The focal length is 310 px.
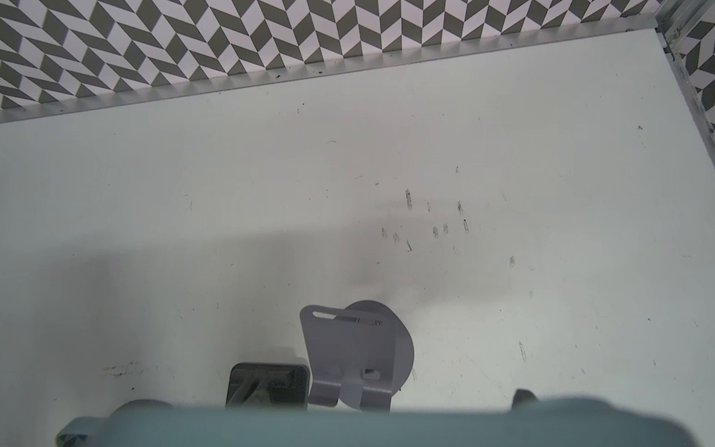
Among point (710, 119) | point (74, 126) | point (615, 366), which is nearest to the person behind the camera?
point (615, 366)

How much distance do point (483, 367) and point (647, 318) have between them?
0.490ft

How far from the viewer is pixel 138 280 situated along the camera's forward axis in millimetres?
328

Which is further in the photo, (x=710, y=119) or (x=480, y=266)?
(x=710, y=119)

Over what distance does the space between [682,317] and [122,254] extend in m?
0.536

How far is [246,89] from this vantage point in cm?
40.0

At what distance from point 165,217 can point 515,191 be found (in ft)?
1.213

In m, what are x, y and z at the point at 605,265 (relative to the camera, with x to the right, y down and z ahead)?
(0.229, 0.036, 0.264)

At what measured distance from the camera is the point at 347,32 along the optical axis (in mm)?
355

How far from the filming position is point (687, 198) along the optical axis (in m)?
0.271

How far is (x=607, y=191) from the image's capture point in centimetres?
28.6

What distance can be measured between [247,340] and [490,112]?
33.4 cm

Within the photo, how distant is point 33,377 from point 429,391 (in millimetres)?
372

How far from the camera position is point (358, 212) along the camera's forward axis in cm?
31.7

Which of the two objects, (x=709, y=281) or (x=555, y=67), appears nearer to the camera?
(x=709, y=281)

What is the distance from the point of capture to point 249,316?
29.8 cm

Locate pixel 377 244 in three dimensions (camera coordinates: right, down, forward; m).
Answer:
(0.023, 0.020, 0.302)

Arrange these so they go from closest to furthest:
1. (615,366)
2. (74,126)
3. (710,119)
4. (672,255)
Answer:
(615,366) → (672,255) → (710,119) → (74,126)

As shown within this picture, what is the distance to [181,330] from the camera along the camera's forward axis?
0.304 meters

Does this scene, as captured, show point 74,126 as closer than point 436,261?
No

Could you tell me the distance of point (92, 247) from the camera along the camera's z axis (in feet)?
1.146

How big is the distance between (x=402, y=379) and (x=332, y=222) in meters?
0.153

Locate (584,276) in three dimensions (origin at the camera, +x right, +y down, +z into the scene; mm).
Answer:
(208, 45, 263)
